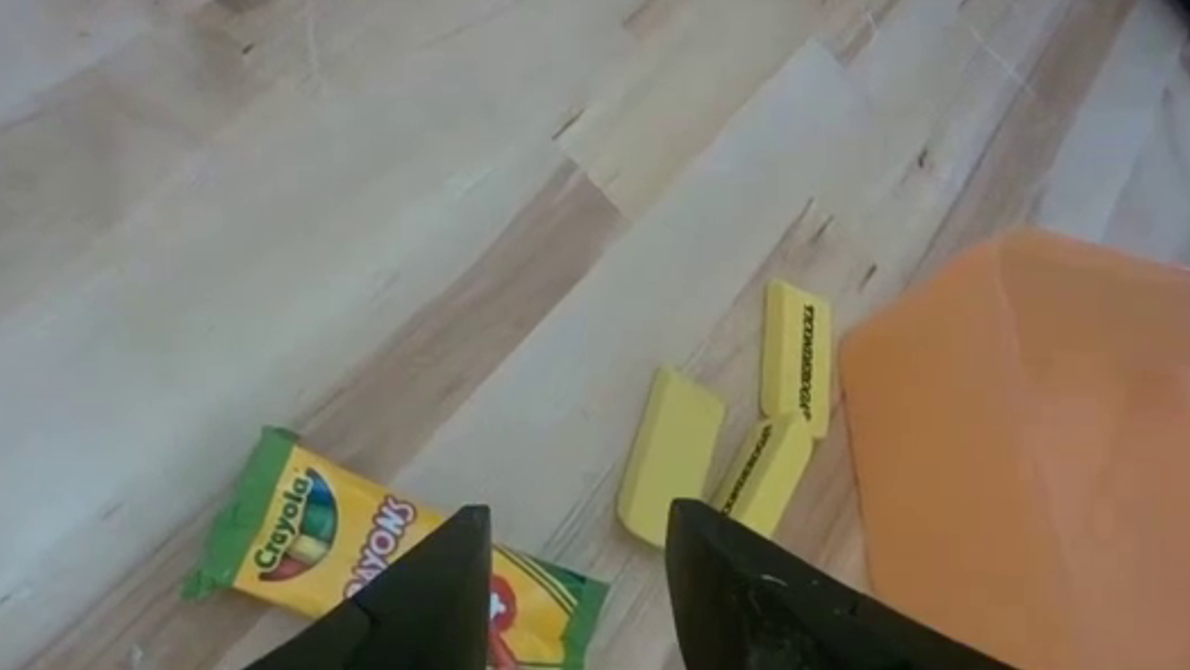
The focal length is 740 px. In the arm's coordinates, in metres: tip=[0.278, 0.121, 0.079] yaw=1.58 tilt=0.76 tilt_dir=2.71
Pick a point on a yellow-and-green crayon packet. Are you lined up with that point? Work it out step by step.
Yellow-and-green crayon packet: at (337, 534)
Going straight down, the gripper lands at: (429, 583)
Error right in the picture ≈ -0.027 m
Error up in the picture ≈ 0.008 m
Picture right, in the arm's axes = (cos(yaw), sin(yaw)) = (cos(1.58), sin(1.58)) = (-0.009, 1.000)
Picture up, in the arm's axes = (-sin(yaw), cos(yaw)) = (-1.000, -0.009)
Move = error right × picture right + error up × picture up = -0.027 × (-0.009, 1.000) + 0.008 × (-1.000, -0.009) = (-0.008, -0.027) m
Goal = tip + move = (0.278, 0.121) + (-0.008, -0.027) = (0.270, 0.094) m
Distance to move = √((-0.008)² + (-0.027)²) = 0.028 m
Lined up (within 0.02 m)? 0.028 ≥ 0.02, so no
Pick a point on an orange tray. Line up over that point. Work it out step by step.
Orange tray: at (1061, 446)
Going straight down, the gripper lands at: (429, 583)
Error right in the picture ≈ 0.274 m
Error up in the picture ≈ 0.064 m
Picture right, in the arm's axes = (cos(yaw), sin(yaw)) = (cos(1.58), sin(1.58)) = (-0.009, 1.000)
Picture up, in the arm's axes = (-sin(yaw), cos(yaw)) = (-1.000, -0.009)
Move = error right × picture right + error up × picture up = 0.274 × (-0.009, 1.000) + 0.064 × (-1.000, -0.009) = (-0.066, 0.273) m
Goal = tip + move = (0.278, 0.121) + (-0.066, 0.273) = (0.212, 0.394) m
Distance to move = √((-0.066)² + 0.273²) = 0.281 m
Lined up before the move (within 0.02 m)? 0.281 ≥ 0.02, so no
